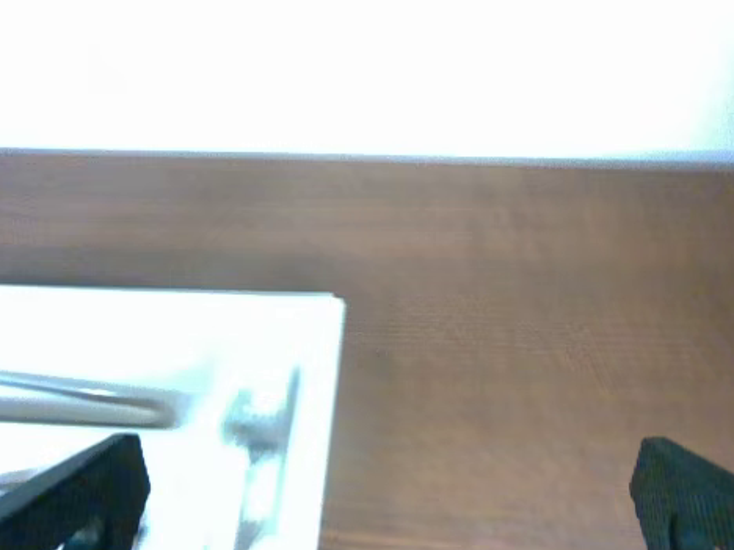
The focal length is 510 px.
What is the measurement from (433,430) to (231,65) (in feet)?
1.28

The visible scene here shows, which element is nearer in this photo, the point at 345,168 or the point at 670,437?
the point at 670,437

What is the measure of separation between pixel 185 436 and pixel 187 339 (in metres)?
0.08

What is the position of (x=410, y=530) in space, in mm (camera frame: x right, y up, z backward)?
(29, -172, -340)

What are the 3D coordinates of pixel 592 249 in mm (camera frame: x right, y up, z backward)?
(215, 24, -477)

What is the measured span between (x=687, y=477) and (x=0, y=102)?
0.69 m

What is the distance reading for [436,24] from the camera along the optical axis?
0.46 metres

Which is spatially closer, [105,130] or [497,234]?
[497,234]

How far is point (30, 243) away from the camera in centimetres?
50.5

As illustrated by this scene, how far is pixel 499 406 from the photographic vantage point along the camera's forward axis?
388mm

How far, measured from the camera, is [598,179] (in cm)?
53.4

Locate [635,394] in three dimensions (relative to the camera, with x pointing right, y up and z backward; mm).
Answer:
(211, -94, -390)

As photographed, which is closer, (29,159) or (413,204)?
(413,204)

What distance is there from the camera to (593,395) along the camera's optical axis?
0.39 m

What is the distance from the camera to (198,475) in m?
0.36

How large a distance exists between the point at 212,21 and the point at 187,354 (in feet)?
0.99

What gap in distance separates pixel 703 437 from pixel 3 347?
0.56m

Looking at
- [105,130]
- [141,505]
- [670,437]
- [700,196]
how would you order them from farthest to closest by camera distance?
[105,130]
[700,196]
[670,437]
[141,505]

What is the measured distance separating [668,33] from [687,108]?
0.307ft

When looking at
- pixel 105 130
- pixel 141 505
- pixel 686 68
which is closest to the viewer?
pixel 141 505

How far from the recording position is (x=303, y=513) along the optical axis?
0.31 metres

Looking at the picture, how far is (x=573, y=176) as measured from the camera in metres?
0.54

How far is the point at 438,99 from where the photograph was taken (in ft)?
1.69
